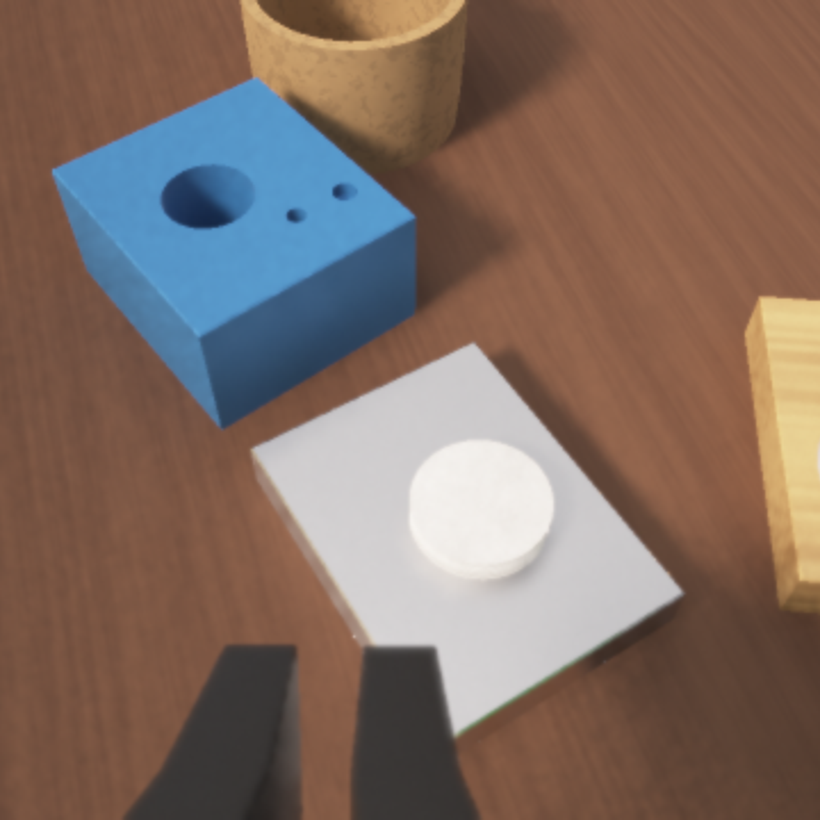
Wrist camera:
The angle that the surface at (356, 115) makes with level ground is 88 degrees.
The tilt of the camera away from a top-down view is 36 degrees.
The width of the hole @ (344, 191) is 0.006 meters.
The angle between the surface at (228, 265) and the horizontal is 0 degrees.
